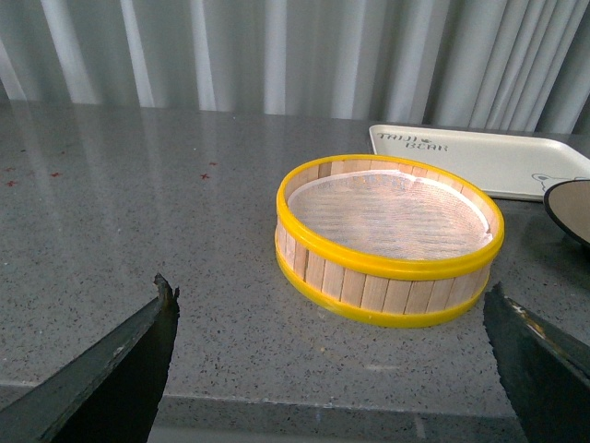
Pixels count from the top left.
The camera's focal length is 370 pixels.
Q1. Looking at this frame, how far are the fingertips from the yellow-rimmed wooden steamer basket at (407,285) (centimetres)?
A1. 19.3 centimetres

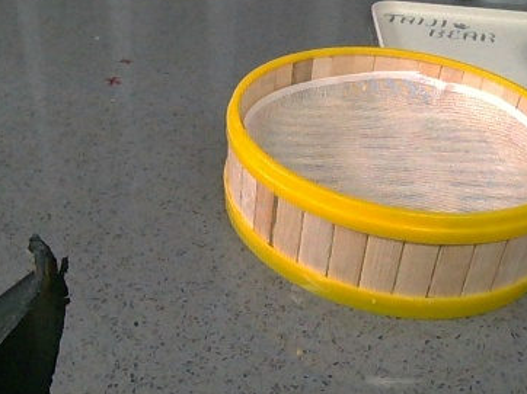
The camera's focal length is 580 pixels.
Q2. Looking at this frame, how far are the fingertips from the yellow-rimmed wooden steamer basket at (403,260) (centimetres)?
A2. 19.6 centimetres

